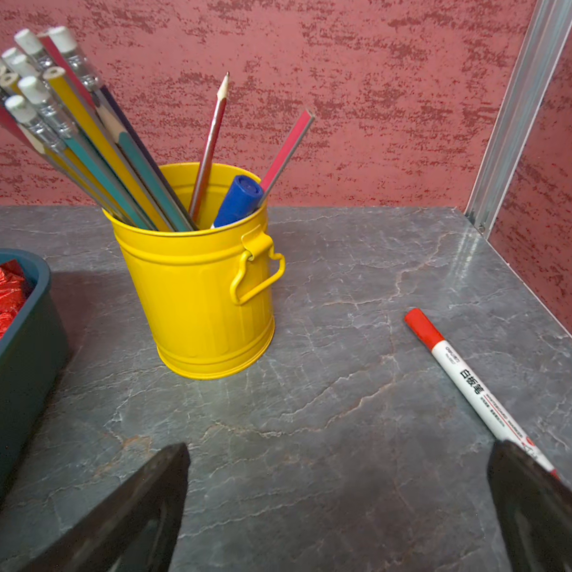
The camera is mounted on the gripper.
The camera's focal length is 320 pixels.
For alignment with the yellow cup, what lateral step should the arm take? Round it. 8 centimeters left
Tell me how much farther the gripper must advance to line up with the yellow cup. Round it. 10 centimeters
